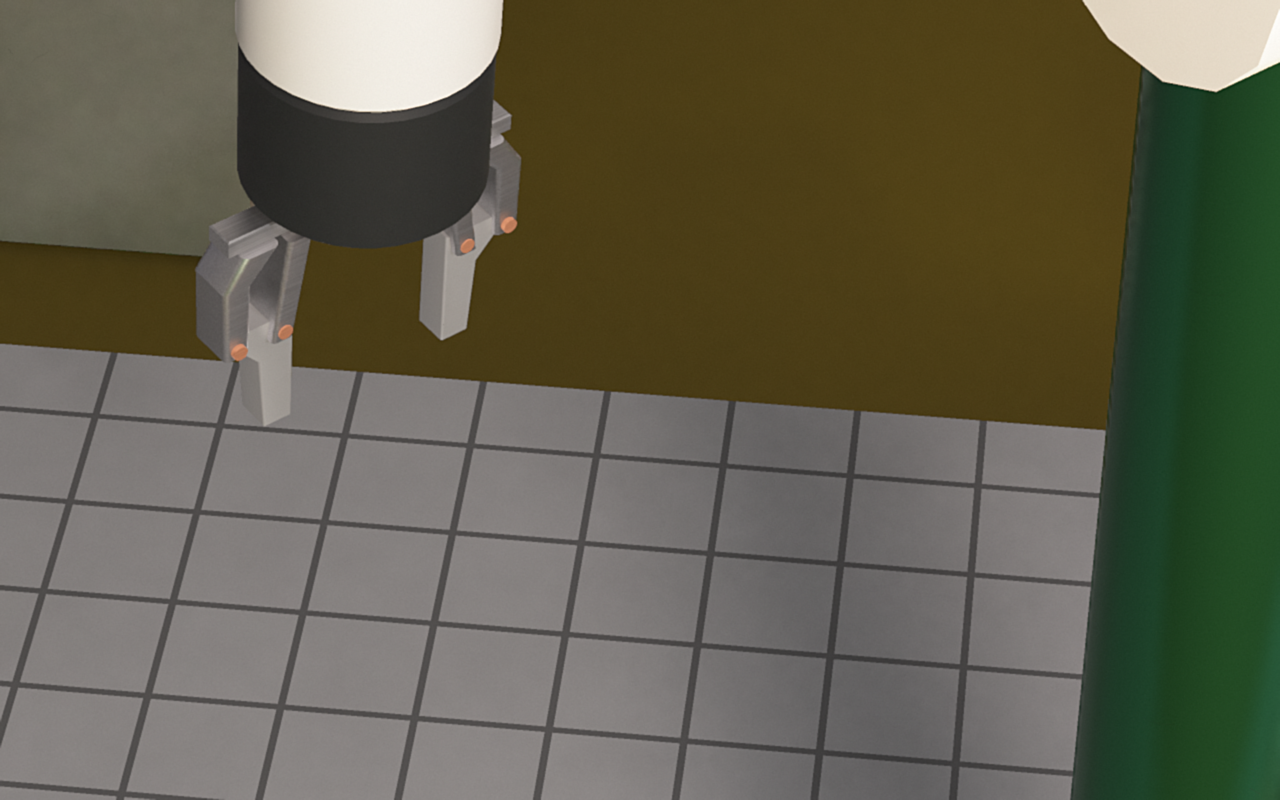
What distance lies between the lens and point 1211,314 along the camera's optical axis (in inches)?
34.09

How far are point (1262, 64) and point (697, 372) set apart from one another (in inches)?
67.98

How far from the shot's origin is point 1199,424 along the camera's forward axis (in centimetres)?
88.5

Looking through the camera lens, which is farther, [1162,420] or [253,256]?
[253,256]

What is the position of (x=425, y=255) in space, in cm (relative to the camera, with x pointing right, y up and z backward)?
(-6.1, 4.1, -127.7)

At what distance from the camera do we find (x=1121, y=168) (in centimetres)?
266.0

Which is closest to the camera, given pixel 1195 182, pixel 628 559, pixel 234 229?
pixel 1195 182

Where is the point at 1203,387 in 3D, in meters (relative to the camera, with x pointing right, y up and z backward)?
(0.110, 0.002, -0.878)

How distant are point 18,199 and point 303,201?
140.6 centimetres

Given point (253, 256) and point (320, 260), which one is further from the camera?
point (320, 260)

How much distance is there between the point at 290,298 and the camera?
4.030ft

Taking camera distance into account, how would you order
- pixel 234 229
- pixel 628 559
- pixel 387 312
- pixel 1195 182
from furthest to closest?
pixel 387 312 > pixel 628 559 > pixel 234 229 > pixel 1195 182

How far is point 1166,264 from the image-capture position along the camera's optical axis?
867 millimetres

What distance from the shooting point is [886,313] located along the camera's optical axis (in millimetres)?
2562

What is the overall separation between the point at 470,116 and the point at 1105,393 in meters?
1.358

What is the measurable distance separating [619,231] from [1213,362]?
1.747 meters

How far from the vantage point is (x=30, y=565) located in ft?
4.851

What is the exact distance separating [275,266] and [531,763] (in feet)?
0.824

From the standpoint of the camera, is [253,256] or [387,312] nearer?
[253,256]

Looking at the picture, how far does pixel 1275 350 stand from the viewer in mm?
869

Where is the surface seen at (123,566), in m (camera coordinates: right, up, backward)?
(-0.169, -0.054, -1.478)

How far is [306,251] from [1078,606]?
0.356m

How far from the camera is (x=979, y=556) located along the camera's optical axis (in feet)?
4.870
